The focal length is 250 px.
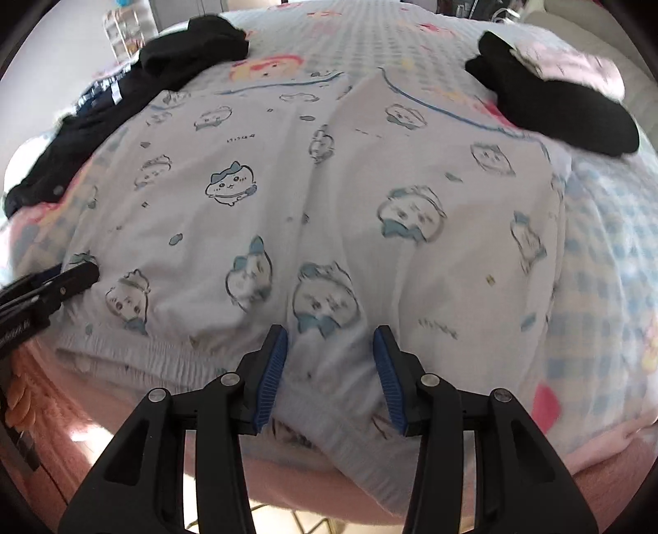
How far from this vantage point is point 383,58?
0.273 meters

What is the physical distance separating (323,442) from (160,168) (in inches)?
8.62

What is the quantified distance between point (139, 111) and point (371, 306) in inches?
15.31

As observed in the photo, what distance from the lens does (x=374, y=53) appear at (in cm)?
28.5

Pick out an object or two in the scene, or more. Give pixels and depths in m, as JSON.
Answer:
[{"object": "waistband", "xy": [329, 402], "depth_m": 0.099}]

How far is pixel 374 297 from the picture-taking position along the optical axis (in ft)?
0.376

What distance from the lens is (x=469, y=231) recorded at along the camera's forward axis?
128mm

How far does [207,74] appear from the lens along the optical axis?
284 millimetres

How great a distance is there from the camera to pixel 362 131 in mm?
169

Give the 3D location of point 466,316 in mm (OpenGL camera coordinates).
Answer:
(68, -25, -109)

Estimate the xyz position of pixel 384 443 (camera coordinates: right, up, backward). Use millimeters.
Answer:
(26, -80, -91)

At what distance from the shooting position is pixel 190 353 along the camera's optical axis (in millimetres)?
104

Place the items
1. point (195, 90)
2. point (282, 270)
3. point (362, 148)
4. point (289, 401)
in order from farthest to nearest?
point (195, 90) > point (362, 148) > point (282, 270) > point (289, 401)

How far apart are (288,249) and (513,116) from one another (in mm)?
332

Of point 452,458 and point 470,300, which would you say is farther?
point 470,300

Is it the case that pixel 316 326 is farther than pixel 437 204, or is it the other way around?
pixel 437 204

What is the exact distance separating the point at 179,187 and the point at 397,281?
155 mm

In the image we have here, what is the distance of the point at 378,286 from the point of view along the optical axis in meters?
0.117
